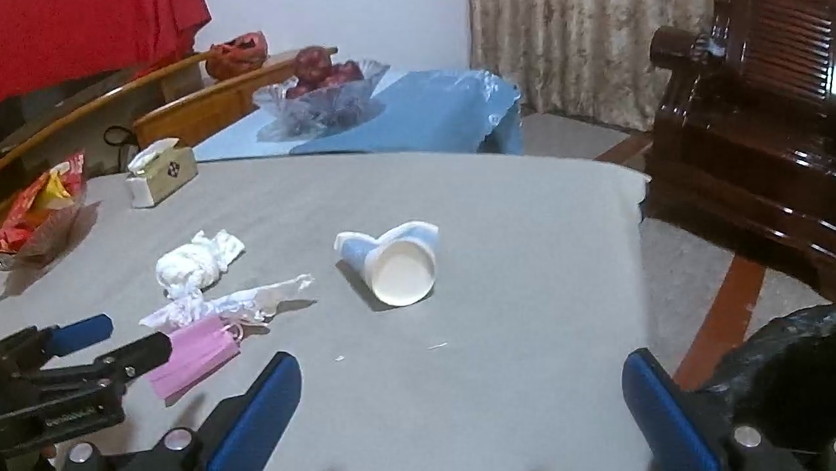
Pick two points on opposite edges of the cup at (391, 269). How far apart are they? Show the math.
True span ≈ 5.5 cm
Opposite edges: (385, 232), (397, 306)
Apparent span = √((397 − 385)² + (306 − 232)²) = 75 px
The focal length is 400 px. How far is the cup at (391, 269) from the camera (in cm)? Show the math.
Distance from the camera = focal length × true span / apparent span = 400 × 5.5 / 75 = 29.3 cm
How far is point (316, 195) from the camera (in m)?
0.457
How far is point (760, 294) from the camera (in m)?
0.892
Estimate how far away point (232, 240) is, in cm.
35.8
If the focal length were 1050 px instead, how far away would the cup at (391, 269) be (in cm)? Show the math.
Distance from the camera = focal length × true span / apparent span = 1050 × 5.5 / 75 = 77.0 cm
